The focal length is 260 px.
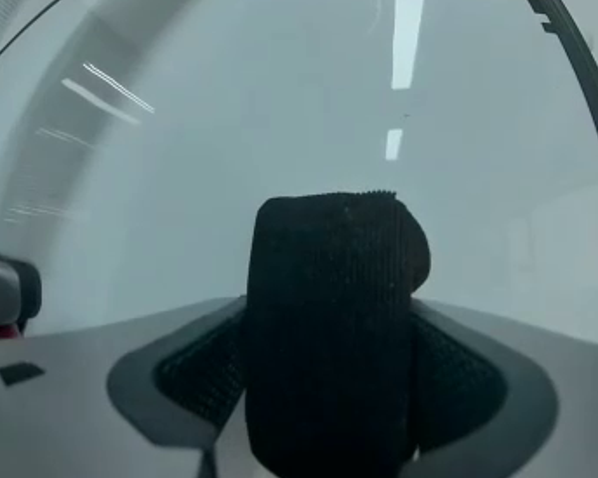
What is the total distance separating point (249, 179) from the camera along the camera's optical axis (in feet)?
0.472

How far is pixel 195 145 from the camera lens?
158 millimetres

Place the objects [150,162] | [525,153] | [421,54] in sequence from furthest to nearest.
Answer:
[150,162] → [421,54] → [525,153]

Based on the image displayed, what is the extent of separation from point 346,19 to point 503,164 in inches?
5.34

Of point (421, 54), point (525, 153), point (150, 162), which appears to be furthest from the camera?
point (150, 162)

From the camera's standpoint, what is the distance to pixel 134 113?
180 mm

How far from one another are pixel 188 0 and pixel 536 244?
1.086 ft

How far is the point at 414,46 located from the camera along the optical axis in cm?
11.9

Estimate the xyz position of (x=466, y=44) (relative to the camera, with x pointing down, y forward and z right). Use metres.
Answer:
(-0.112, 0.109, 0.101)

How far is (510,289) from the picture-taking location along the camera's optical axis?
98 mm

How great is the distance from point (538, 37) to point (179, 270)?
0.268m

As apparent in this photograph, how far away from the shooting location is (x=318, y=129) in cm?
13.4

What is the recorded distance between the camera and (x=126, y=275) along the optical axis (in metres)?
0.168

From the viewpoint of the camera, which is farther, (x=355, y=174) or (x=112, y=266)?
(x=112, y=266)

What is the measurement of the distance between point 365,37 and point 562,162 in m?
0.137

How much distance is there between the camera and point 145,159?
0.560 feet

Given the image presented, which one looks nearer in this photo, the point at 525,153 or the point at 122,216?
the point at 525,153

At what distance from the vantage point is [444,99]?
11.3 cm

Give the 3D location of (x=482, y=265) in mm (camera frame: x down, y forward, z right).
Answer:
(15, 102, 80)

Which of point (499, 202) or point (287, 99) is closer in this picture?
point (499, 202)

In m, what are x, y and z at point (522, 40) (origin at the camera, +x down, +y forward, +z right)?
(-0.115, 0.097, 0.139)

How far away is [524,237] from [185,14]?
1.003 feet

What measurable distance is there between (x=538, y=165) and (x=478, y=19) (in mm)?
106
